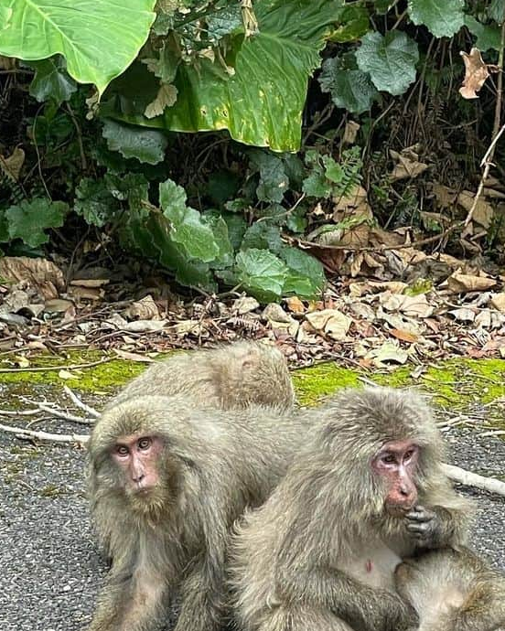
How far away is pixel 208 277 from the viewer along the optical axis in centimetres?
751

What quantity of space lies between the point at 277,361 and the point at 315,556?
131 centimetres

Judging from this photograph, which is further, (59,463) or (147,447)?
(59,463)

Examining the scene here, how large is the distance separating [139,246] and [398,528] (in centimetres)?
374

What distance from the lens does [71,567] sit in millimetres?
4893

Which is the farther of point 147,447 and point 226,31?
point 226,31

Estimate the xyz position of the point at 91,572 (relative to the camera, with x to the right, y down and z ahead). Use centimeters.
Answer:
(-50, 80, 485)

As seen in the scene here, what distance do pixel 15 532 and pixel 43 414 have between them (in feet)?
3.69

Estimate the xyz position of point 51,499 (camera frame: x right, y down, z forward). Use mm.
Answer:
(-694, 637, 5418)

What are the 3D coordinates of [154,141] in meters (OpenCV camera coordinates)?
(-0.46, -0.82, 7.37)

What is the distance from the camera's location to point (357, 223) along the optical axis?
8151 millimetres

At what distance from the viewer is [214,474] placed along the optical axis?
4.37 metres

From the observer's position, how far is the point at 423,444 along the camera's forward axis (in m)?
4.05

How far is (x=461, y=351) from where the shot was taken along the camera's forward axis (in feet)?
23.2

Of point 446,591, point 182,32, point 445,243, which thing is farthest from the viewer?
point 445,243

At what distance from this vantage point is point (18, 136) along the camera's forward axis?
8.51 metres

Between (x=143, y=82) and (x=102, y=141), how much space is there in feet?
1.93

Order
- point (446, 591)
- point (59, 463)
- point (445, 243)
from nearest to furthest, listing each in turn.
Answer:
1. point (446, 591)
2. point (59, 463)
3. point (445, 243)

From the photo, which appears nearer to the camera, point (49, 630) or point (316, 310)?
point (49, 630)

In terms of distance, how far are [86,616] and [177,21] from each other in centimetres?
317

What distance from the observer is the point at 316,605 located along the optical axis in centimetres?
405

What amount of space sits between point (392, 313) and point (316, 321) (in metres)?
0.41

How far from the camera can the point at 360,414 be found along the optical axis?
406 centimetres
